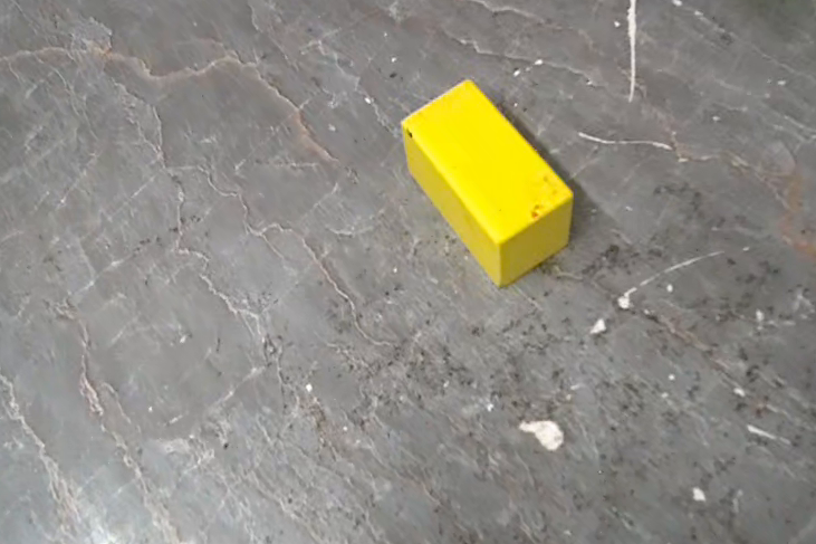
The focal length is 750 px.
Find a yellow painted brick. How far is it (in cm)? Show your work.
Location: (486, 181)
Endpoints: (430, 102), (549, 259)
Apparent span = sqrt((549 - 430)**2 + (259 - 102)**2) = 197 px
True span ~ 6.4 cm
Depth = focal length * true span / apparent span = 750 * 6.4 / 197 = 24.4 cm
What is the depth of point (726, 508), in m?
0.213
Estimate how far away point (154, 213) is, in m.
0.304
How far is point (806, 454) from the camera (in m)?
0.215
